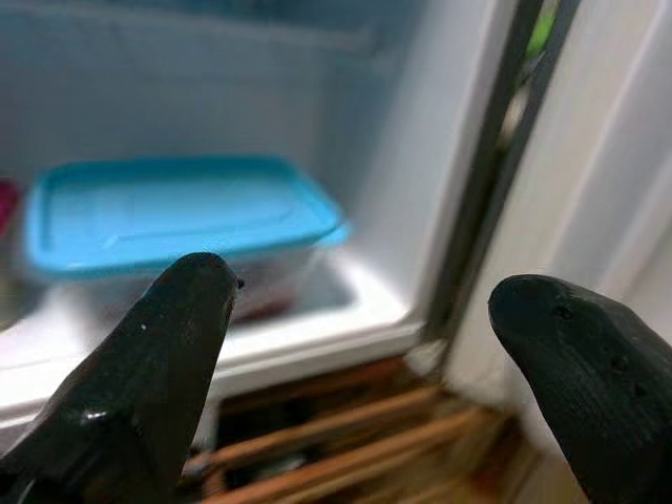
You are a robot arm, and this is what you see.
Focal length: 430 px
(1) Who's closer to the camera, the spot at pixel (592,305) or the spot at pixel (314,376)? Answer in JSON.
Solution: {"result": "spot at pixel (592,305)"}
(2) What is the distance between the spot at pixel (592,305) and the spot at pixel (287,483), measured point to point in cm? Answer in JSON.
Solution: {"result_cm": 23.9}
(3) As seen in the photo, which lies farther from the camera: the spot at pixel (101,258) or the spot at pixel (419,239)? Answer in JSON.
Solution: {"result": "spot at pixel (419,239)"}
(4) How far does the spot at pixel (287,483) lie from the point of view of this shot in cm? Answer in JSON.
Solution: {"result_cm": 25.6}
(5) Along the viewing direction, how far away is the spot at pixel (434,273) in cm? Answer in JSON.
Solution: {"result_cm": 31.6}
